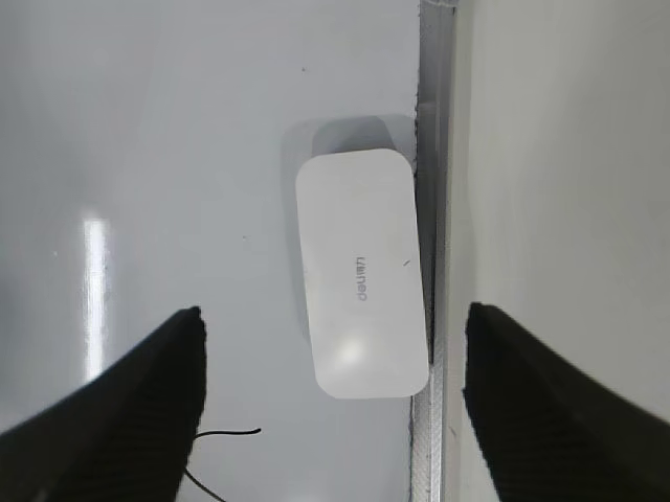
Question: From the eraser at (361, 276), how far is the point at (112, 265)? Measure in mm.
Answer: 153

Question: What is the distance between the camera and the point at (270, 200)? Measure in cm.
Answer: 28.7

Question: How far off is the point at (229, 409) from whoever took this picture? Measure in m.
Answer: 0.303

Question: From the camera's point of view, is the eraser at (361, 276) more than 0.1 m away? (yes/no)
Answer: yes

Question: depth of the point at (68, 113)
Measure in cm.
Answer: 29.8

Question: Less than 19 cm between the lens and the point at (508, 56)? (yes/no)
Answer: no

